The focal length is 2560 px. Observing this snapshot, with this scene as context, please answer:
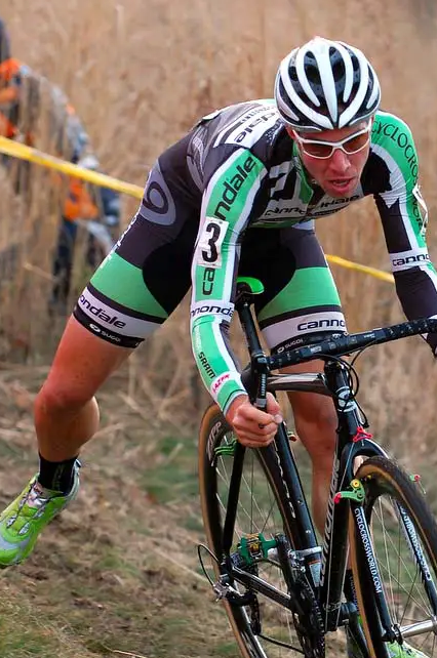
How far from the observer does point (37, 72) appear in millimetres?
15757

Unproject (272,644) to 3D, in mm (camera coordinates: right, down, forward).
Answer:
(184, 1076, 8729)

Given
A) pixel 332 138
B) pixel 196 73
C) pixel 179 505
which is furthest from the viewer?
pixel 196 73

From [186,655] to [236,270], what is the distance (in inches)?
91.3

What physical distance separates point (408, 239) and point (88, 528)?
160 inches

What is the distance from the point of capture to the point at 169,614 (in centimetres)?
1019

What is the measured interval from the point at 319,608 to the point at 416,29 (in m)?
9.33

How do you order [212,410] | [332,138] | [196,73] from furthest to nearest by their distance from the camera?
[196,73], [212,410], [332,138]

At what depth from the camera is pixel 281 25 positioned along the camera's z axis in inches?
599

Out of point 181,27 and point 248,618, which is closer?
point 248,618

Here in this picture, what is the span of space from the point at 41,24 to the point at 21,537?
7.29 meters

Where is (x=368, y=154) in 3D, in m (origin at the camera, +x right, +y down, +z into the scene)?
(0.44, -0.51, 7.52)

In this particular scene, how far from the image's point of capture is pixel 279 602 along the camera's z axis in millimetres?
8069

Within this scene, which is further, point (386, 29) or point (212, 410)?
point (386, 29)

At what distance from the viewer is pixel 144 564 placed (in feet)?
36.7

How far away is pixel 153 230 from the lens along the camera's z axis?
833 cm

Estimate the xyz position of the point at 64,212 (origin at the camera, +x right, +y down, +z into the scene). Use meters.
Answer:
(-0.90, -0.68, 14.95)

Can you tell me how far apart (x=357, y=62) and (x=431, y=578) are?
4.81ft

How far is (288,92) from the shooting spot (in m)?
7.13

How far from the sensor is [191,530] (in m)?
12.6

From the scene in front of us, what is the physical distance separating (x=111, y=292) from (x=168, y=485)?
5.25m

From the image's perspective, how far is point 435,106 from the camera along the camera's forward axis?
15.8m

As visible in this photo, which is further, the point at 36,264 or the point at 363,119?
the point at 36,264
